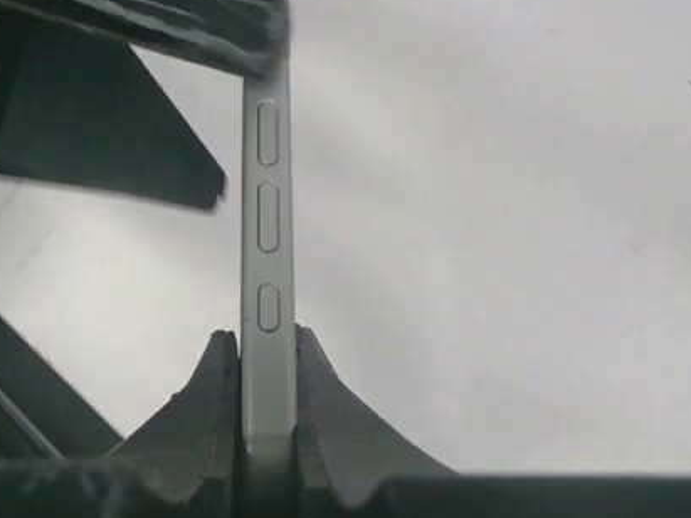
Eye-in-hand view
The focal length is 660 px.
The spot at x=17, y=86 vs the spot at x=552, y=439, which is nearer the lens?
(A) the spot at x=552, y=439
(B) the spot at x=17, y=86
=> (B) the spot at x=17, y=86
Please tell me the depth of the spot at x=333, y=246 as seen from the camera.
(A) 34.3 centimeters
(B) 68.5 centimeters
(C) 17.1 centimeters
=> (A) 34.3 centimeters
How far away does the spot at x=86, y=490 sit from the point where this was shot?
(A) 3.2 centimeters
(B) 1.3 centimeters
(C) 5.1 centimeters
(D) 2.0 centimeters
=> (A) 3.2 centimeters
What's the distance from my viewpoint to the spot at x=404, y=214?
(A) 17.3 centimeters
(B) 8.8 centimeters
(C) 34.1 centimeters
=> (C) 34.1 centimeters
Say the depth of the spot at x=170, y=387.
(A) 58.8 centimeters
(B) 102.7 centimeters
(C) 33.7 centimeters
=> (C) 33.7 centimeters
The spot at x=367, y=416 — depth?
(A) 9.6 centimeters
(B) 15.9 centimeters
(C) 5.8 centimeters
(D) 26.2 centimeters
=> (A) 9.6 centimeters
